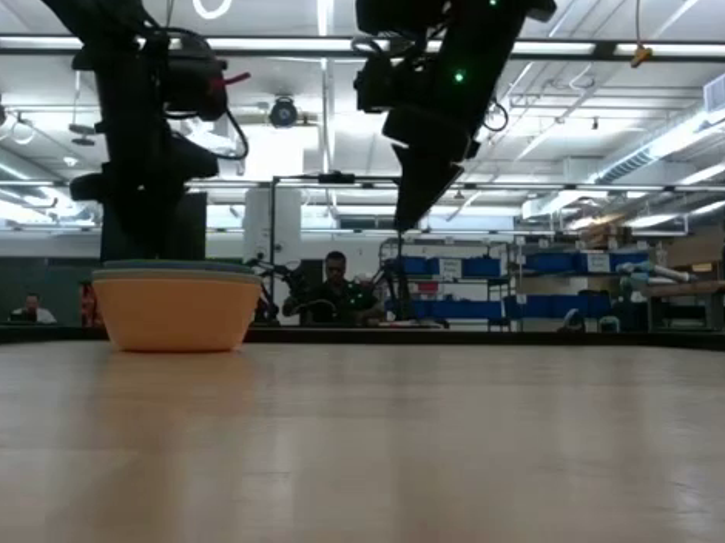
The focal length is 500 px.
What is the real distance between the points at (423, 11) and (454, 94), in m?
0.070
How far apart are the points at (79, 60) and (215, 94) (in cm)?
13.6
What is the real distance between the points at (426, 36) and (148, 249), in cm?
36.3
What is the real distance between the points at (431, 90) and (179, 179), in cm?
27.5
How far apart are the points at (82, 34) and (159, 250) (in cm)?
23.8
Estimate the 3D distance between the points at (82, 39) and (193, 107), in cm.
12.9
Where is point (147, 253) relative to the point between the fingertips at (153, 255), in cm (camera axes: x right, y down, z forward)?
-1.0, -0.2, 0.8
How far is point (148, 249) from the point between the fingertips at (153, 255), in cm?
1.5
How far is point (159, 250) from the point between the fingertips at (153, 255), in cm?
1.9
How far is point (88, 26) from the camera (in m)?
0.509
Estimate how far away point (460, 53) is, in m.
0.398
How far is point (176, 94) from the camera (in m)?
0.542
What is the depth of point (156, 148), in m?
0.530
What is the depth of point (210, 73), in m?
0.559
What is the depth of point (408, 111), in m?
0.355
